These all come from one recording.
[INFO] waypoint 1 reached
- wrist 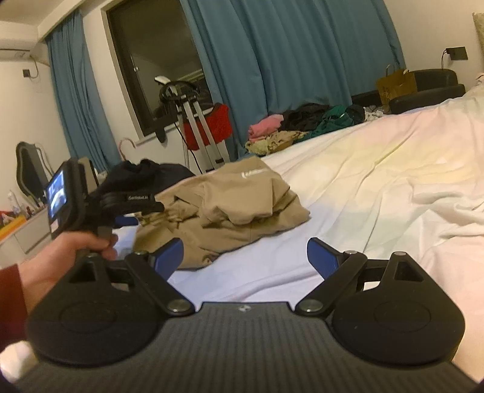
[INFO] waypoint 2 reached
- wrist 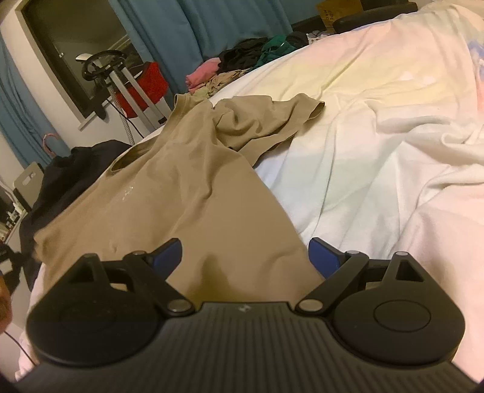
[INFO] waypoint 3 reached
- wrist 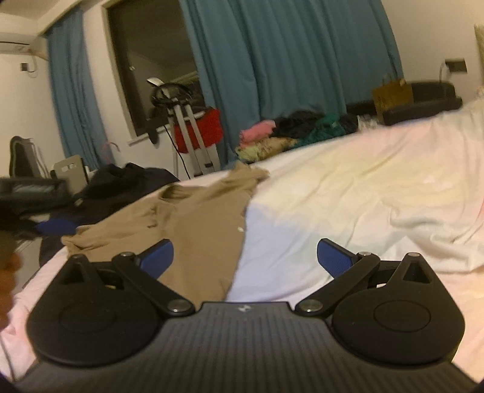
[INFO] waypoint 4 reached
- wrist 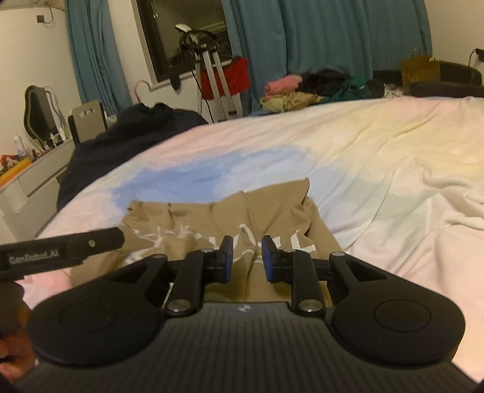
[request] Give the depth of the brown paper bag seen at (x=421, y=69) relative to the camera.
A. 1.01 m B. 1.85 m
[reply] A
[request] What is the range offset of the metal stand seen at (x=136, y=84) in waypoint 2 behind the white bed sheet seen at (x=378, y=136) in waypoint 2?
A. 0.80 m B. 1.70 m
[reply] A
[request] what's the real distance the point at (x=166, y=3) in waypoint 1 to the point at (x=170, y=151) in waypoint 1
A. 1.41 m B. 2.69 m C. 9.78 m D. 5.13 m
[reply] A
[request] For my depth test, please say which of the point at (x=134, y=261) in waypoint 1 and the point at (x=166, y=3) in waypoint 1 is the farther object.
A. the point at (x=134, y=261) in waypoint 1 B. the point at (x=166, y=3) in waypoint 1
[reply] B
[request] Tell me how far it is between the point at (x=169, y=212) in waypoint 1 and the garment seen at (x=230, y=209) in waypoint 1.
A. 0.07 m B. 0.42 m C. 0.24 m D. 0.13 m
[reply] D
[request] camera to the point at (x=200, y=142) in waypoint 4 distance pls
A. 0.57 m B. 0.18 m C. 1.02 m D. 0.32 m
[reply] A
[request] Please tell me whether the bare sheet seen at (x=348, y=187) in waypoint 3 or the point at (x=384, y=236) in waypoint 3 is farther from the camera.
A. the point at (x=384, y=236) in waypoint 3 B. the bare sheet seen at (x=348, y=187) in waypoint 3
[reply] B
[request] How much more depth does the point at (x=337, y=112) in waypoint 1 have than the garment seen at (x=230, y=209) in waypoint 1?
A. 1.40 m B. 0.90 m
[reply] B
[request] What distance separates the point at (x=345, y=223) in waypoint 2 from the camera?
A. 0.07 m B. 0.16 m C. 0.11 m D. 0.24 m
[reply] B
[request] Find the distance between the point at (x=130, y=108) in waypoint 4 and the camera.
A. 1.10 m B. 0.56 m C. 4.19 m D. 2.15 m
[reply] B
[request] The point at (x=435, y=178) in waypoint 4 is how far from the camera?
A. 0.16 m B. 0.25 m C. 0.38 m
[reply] B
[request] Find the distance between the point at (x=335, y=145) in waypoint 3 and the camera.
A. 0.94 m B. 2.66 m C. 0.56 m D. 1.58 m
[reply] C
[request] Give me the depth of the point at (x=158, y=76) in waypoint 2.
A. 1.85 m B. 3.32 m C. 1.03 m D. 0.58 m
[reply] C
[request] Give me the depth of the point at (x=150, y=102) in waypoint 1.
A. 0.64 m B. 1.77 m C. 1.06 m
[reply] B
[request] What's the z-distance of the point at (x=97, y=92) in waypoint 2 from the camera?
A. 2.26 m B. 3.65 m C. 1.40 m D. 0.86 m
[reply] C
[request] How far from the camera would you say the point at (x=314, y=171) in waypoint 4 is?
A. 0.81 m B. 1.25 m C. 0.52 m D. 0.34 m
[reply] D
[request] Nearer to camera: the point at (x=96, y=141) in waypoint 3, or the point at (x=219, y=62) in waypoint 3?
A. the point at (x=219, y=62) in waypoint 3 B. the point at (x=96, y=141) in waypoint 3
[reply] A
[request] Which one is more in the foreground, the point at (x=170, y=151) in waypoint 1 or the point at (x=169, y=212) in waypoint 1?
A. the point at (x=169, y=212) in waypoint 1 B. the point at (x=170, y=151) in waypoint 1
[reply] A
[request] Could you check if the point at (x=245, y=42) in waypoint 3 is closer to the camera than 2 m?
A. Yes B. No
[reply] A
